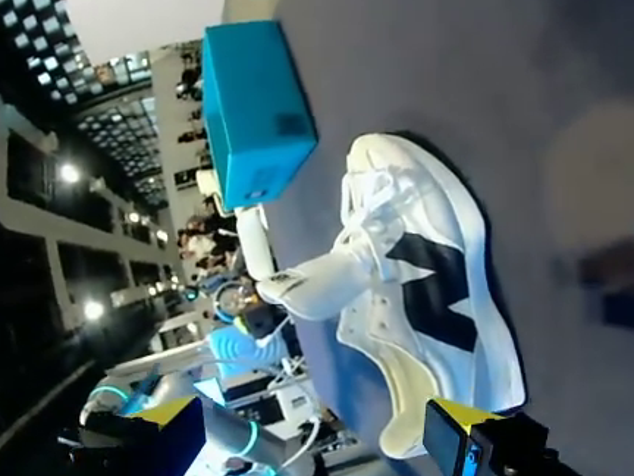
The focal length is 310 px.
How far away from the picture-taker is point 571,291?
154mm

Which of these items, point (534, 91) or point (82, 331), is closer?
point (534, 91)

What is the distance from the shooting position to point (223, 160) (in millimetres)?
794

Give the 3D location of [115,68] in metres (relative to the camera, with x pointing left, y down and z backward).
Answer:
(4.112, -3.779, -4.747)

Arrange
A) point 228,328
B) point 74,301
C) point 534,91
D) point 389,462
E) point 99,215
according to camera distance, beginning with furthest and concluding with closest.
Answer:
point 99,215
point 74,301
point 228,328
point 389,462
point 534,91

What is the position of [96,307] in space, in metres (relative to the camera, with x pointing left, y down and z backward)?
(5.147, 1.395, -5.717)

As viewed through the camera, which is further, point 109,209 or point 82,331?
point 109,209

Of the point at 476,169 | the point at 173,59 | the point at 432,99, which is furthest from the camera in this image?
the point at 173,59

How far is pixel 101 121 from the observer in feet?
18.900

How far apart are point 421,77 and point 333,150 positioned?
21.4 cm

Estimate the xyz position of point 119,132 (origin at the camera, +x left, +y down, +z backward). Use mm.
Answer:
(4773, -2799, -6202)

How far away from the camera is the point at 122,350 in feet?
19.494

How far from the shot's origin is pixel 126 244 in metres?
6.761

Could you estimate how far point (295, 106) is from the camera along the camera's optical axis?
0.482 metres

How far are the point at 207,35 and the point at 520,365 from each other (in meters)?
0.656

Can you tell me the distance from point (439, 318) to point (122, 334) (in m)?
7.836

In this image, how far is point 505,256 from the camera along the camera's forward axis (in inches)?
8.24

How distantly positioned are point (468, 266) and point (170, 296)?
7.759 m

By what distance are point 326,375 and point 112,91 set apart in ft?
25.022

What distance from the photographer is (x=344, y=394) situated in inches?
26.99

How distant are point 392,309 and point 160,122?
7609mm

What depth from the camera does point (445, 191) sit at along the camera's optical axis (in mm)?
227

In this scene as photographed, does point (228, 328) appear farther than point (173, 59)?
No
